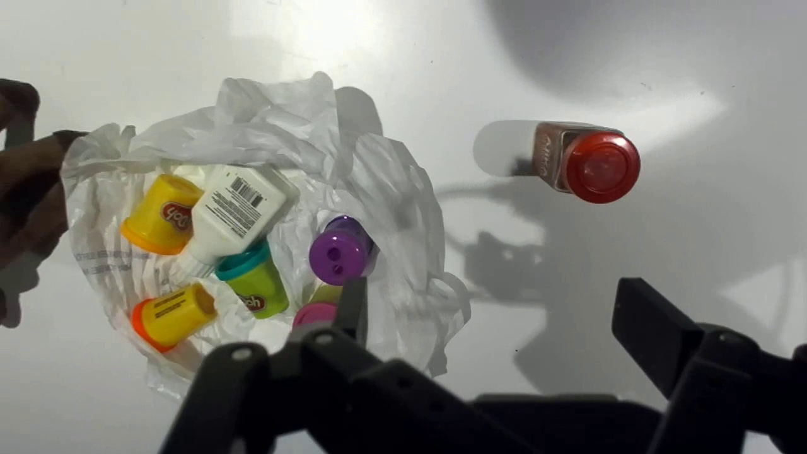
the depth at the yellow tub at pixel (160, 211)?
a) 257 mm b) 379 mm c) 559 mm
b)
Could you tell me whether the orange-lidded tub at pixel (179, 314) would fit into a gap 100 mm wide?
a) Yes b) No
a)
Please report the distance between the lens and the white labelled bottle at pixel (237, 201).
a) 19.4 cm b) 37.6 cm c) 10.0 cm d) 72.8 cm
b)
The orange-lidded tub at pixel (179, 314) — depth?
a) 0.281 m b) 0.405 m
b)
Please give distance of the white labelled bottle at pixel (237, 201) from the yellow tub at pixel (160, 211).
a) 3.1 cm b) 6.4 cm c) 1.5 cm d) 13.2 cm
b)
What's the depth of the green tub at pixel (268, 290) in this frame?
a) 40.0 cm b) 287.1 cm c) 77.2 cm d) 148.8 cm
a)
